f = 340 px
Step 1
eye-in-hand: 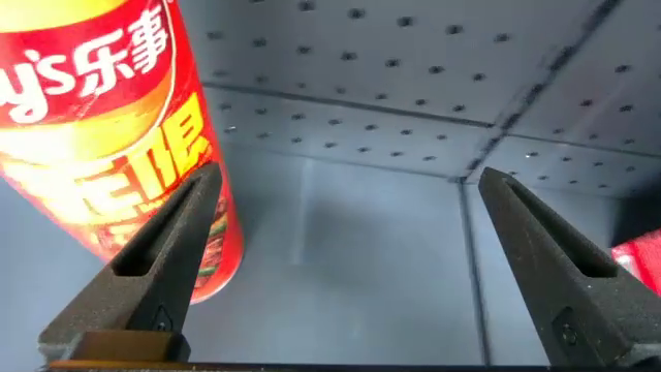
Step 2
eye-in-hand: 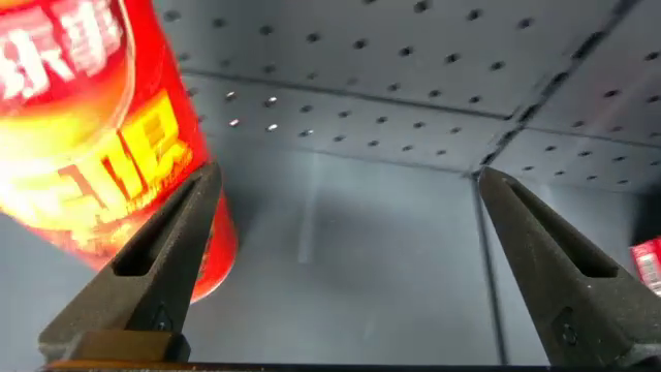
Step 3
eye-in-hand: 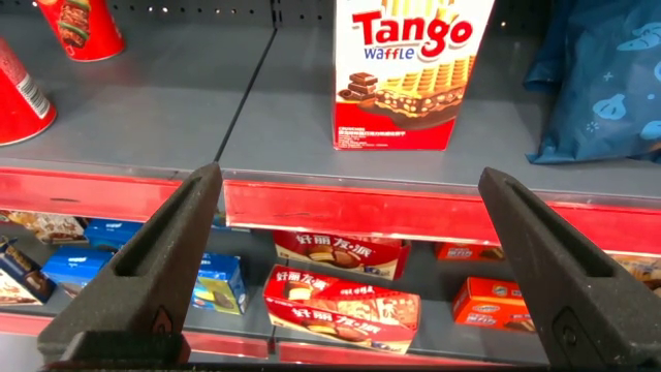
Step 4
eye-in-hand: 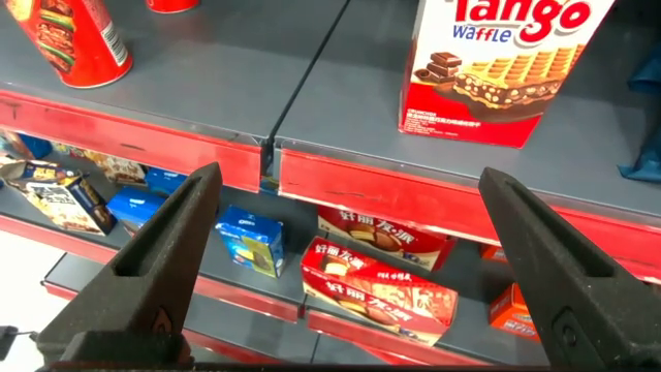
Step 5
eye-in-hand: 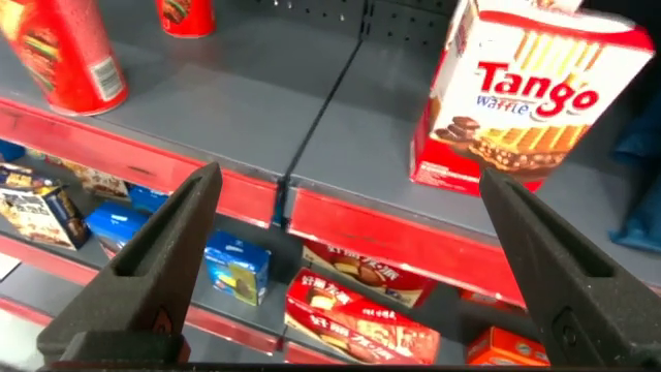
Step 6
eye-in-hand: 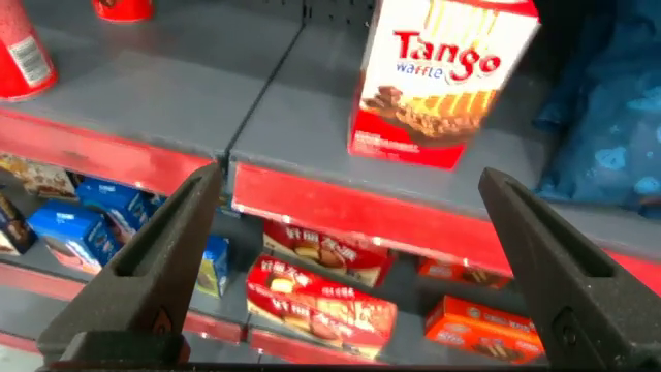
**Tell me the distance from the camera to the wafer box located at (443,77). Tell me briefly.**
0.252 m from the camera.

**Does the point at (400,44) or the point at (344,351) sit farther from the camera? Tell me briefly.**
It's the point at (344,351).

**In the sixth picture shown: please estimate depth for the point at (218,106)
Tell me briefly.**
Somewhere near 0.337 m.

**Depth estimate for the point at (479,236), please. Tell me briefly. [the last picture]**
Maybe 0.288 m.

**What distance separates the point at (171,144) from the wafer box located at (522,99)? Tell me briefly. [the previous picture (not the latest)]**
Roughly 0.282 m.

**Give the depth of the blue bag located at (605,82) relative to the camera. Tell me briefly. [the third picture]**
The depth is 0.252 m.

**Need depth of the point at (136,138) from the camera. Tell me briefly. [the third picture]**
Roughly 0.320 m from the viewpoint.

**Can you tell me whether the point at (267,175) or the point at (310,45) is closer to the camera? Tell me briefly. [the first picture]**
That would be the point at (310,45).

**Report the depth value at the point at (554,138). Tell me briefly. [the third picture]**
Approximately 0.288 m.

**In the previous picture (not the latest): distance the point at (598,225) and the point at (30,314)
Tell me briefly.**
~1.333 m

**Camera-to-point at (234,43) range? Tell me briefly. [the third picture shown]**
Around 0.454 m.

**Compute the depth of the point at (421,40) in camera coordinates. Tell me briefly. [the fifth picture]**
Around 0.483 m.

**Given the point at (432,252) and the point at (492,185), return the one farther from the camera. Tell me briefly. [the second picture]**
The point at (432,252) is farther.

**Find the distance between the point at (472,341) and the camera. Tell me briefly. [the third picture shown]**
It's about 0.580 m away.

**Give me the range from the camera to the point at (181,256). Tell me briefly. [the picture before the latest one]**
Roughly 0.090 m.

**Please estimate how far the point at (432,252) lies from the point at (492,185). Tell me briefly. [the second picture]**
It comes to 0.155 m.

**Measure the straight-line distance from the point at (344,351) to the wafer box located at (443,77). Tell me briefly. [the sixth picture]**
I get 0.495 m.

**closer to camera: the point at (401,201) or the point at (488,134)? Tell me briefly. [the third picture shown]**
That would be the point at (401,201).

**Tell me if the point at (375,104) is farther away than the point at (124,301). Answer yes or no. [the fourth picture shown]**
yes

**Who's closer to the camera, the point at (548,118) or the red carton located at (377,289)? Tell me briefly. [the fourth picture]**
The point at (548,118) is the nearer one.

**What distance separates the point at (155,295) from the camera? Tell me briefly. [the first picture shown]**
About 0.076 m from the camera.

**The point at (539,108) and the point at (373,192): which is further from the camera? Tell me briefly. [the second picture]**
Probably the point at (373,192).

